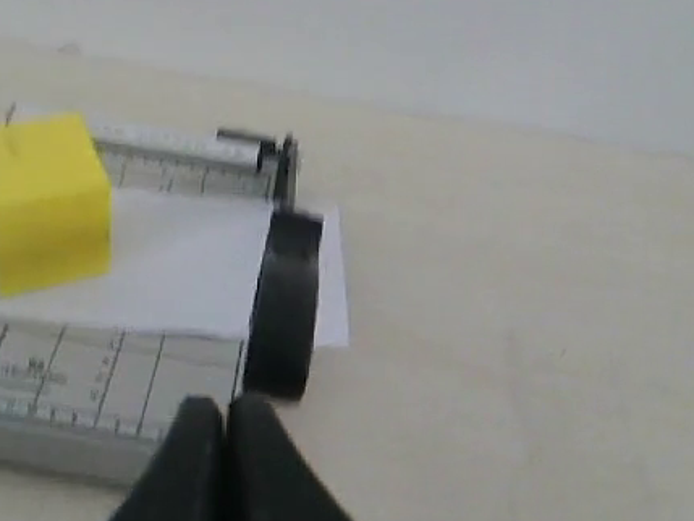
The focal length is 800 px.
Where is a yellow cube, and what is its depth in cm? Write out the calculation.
Location: (42, 193)
Endpoints: (28, 121), (59, 282)
Span in the image = √((59 - 28)² + (282 - 121)²) = 164 px
Real span ≈ 8.5 cm
Distance = focal length × real span / span in the image = 800 × 8.5 / 164 = 41.5 cm
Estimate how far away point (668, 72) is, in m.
0.579
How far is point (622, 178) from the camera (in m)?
0.592
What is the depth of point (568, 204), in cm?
56.5
